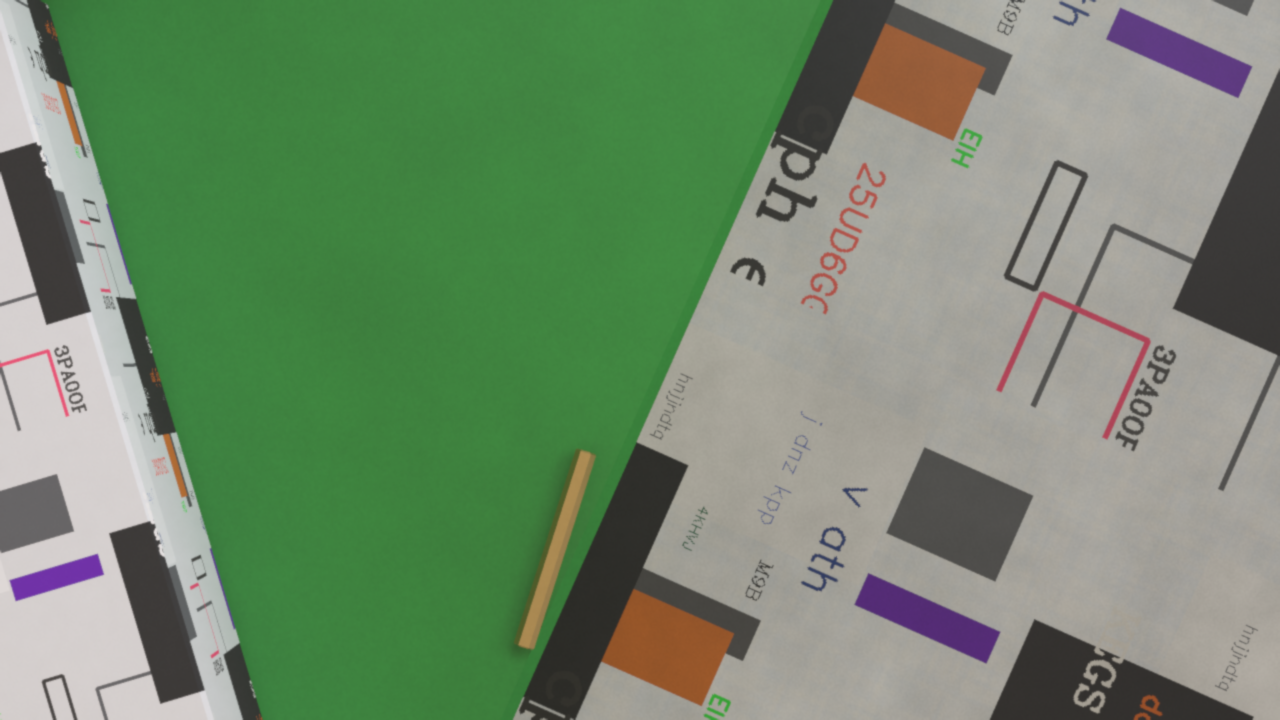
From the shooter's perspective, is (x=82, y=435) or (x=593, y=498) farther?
(x=593, y=498)

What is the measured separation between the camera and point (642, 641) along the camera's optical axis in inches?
52.37

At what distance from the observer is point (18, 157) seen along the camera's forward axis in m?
0.554

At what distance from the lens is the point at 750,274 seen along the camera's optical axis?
133.0cm

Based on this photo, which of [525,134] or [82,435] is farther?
[525,134]

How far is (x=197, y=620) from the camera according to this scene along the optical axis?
0.569 metres

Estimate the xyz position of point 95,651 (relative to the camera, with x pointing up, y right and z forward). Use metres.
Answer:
(-0.045, -0.085, 0.554)

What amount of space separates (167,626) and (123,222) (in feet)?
0.289

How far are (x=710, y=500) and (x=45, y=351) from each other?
2.581 ft

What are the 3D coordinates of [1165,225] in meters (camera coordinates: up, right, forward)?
(0.050, 0.197, 1.330)

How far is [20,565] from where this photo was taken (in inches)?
21.83

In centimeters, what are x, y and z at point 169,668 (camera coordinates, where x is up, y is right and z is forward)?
(-4.8, -7.3, 55.4)

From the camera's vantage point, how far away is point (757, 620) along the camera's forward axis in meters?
1.330

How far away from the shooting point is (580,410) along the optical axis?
612mm

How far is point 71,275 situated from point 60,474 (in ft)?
0.102

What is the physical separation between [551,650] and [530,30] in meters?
0.738

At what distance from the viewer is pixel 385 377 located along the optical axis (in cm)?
61.2

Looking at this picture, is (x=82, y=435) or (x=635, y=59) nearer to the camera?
(x=82, y=435)

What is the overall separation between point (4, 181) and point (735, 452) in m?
0.790

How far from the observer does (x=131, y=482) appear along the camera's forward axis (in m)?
0.554
